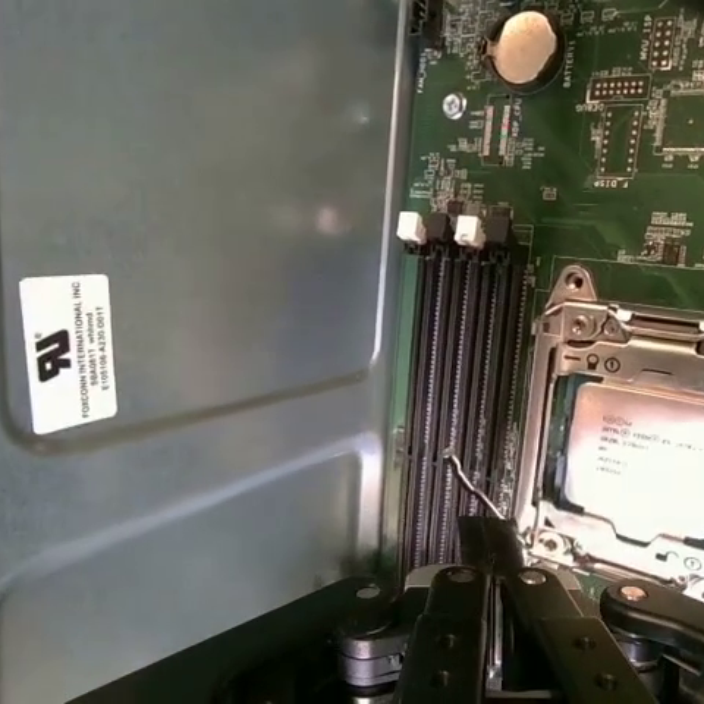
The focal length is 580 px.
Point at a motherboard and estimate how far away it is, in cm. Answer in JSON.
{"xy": [647, 197], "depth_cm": 16.1}
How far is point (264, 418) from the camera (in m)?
0.161
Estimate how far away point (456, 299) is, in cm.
18.9
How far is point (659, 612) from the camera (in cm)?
10.4
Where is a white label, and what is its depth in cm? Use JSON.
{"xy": [66, 308], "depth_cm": 11.0}
